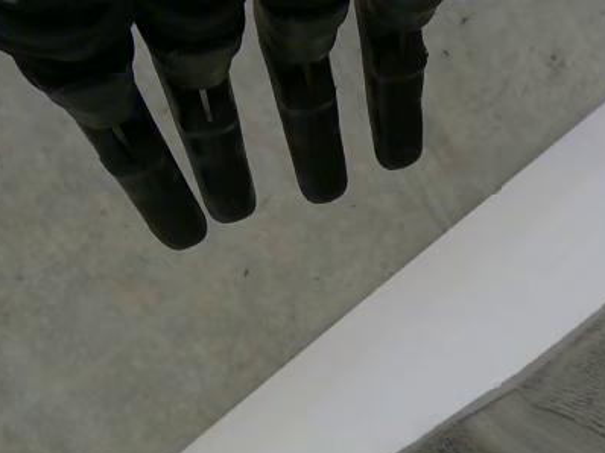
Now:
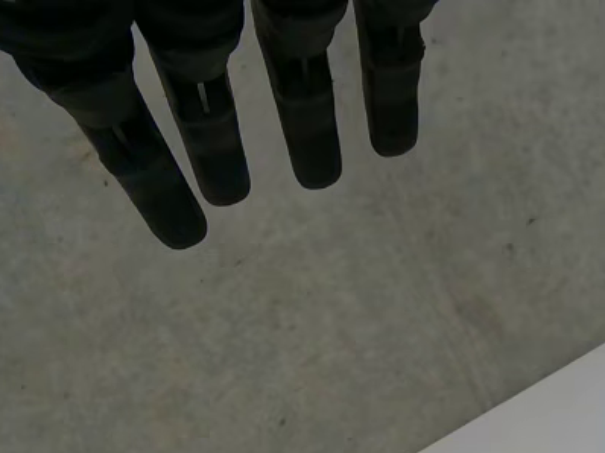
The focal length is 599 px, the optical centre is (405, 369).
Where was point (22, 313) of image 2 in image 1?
out of view
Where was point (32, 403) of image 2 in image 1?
out of view
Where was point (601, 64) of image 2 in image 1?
out of view
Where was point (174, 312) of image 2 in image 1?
[108, 174]
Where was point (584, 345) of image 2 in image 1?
[535, 149]
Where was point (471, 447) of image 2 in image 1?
[436, 264]
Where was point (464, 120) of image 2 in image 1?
out of view
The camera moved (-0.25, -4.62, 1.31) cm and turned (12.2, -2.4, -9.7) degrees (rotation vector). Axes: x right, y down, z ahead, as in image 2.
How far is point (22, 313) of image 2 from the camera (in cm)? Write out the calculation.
Same point in image 1: out of view, so can't triangulate
Depth ≈ 53.4 cm
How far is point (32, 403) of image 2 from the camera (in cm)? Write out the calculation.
Same point in image 1: out of view, so can't triangulate
Depth ≈ 54.3 cm
